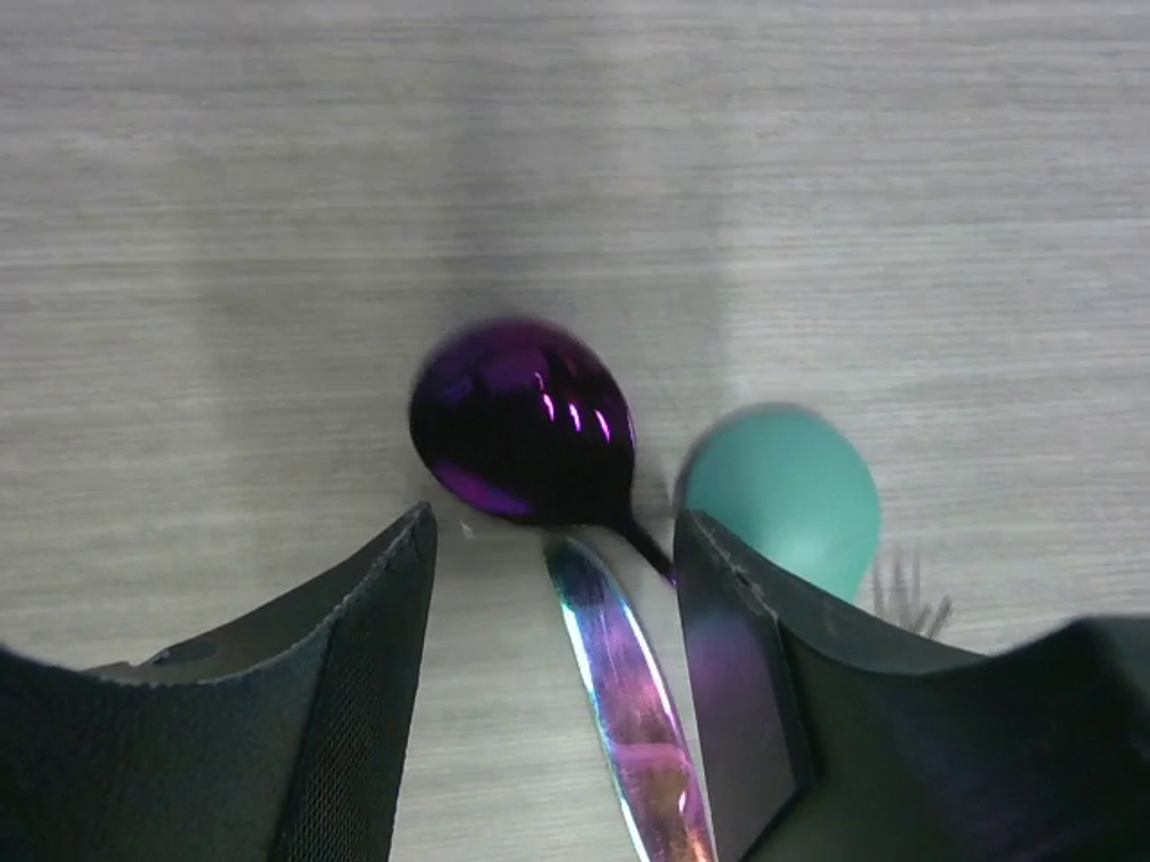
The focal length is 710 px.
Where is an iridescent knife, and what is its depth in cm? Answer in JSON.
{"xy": [640, 731], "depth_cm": 16.8}
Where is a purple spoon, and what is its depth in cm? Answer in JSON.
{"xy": [521, 417], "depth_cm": 14.1}
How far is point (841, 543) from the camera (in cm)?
15.6
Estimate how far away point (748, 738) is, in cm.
9.4
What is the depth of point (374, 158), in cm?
13.6
